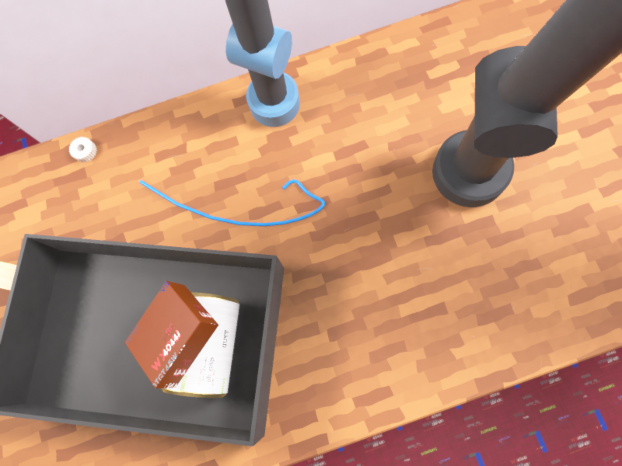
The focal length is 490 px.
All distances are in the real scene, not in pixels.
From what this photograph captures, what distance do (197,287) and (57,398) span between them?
0.695 feet

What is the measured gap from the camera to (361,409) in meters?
0.575

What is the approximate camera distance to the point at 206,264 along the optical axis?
62.9 centimetres

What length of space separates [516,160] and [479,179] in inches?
3.60

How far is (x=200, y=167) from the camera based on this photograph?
0.667 metres

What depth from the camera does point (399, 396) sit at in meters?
0.576

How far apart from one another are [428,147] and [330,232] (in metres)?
0.173

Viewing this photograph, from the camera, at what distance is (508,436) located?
1.215 meters

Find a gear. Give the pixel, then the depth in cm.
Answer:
[85, 152], 67.0 cm

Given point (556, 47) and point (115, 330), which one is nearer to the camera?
point (556, 47)

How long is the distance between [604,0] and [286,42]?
326 millimetres

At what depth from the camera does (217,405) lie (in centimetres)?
58.4

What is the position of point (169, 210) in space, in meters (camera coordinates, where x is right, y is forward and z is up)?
(-0.189, 0.654, 0.029)

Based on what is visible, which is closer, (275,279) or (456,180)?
(275,279)

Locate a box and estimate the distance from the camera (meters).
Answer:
[170, 335], 0.505 meters

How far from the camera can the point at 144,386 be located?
0.595 metres

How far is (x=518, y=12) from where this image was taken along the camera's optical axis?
69.6 centimetres

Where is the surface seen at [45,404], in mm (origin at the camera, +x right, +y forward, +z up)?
(-322, 598, -208)

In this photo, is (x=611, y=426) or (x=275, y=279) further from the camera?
(x=611, y=426)
